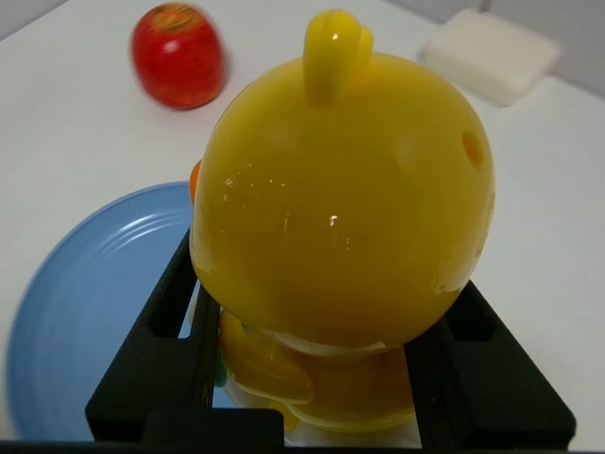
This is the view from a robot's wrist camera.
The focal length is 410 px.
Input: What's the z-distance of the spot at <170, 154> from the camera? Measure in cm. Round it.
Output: 34 centimeters.
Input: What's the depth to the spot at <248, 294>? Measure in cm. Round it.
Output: 8 centimeters.
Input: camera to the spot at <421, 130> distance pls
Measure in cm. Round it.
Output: 8 centimeters.
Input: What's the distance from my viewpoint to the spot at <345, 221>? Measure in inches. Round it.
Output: 3 inches.
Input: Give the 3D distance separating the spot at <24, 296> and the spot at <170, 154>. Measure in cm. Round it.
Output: 15 centimeters.
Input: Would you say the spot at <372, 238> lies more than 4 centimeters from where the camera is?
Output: Yep.
